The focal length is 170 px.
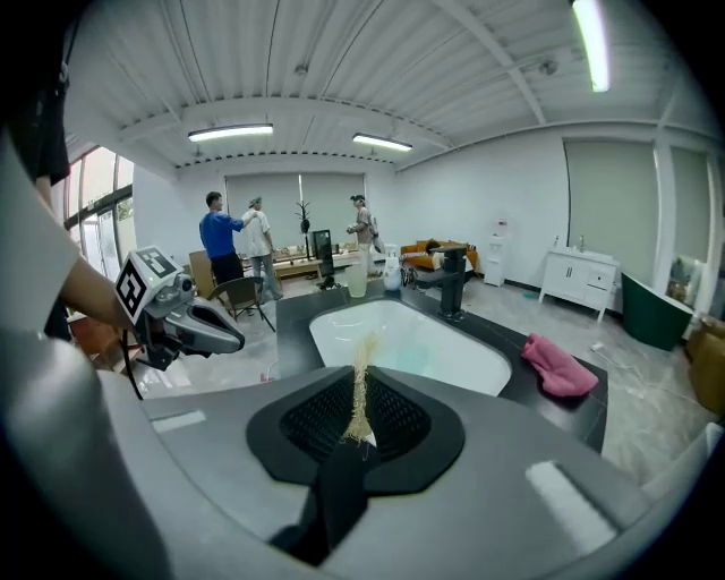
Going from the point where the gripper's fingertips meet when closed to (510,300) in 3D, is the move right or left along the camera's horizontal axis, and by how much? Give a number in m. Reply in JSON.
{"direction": "right", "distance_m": 2.138}

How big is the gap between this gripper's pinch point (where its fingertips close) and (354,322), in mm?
357

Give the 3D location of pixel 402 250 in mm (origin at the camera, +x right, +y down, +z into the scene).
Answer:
(1012, -830, 4340)

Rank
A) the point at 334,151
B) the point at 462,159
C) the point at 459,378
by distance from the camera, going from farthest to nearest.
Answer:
the point at 334,151 > the point at 462,159 > the point at 459,378

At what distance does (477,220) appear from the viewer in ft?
9.63

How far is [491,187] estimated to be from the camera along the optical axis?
8.238 feet

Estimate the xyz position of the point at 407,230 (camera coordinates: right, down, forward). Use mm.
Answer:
(1245, -1498, 4706)

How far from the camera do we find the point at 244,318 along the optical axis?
2.01 meters

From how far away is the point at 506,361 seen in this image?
24.9cm

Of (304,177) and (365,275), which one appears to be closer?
(365,275)

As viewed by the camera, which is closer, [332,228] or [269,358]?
[269,358]

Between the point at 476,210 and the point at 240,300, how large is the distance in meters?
4.06

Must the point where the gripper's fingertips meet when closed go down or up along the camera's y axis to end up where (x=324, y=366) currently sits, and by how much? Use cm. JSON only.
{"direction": "down", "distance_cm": 10.1}

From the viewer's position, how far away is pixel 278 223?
3694 millimetres

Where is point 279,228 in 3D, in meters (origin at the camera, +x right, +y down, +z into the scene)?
(-2.005, -1.296, 3.726)

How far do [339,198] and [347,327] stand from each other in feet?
14.61

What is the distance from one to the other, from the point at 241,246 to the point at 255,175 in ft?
5.58

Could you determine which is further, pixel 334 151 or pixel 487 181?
pixel 334 151

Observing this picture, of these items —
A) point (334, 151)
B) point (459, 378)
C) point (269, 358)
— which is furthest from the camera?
point (334, 151)

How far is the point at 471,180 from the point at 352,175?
2.95 m

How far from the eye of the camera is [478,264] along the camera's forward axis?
3136 millimetres

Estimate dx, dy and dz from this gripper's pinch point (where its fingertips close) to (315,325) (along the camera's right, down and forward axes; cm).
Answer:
(-12.1, 6.1, 33.0)

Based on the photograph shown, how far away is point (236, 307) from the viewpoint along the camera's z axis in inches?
56.51

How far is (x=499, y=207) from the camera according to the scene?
2492 mm

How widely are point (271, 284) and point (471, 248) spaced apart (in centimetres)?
388.7

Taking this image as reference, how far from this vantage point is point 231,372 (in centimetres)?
111.9

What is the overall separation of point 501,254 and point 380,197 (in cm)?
336.4
